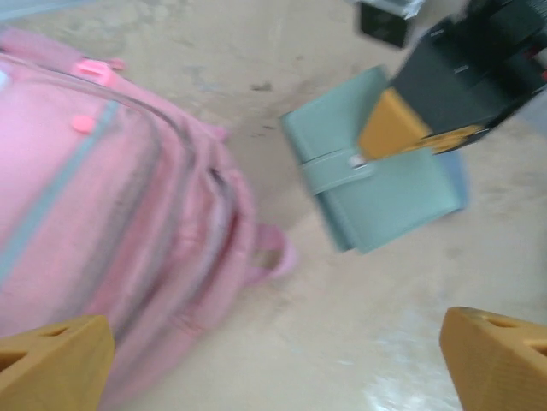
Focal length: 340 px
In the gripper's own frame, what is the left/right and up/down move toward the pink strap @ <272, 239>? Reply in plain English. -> The in-plane displacement from the gripper axis to the pink strap @ <272, 239> amounts to 0.4 cm to the left and 10.2 cm down.
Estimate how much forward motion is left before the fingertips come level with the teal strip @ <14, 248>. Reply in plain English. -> Roughly 10.0 cm.
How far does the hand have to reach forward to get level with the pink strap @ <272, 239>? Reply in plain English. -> It's 21.2 cm.
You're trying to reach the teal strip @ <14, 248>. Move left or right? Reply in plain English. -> The teal strip @ <14, 248>? left.
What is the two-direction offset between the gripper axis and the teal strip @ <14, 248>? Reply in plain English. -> Go 16.1 cm to the left and 4.1 cm down.
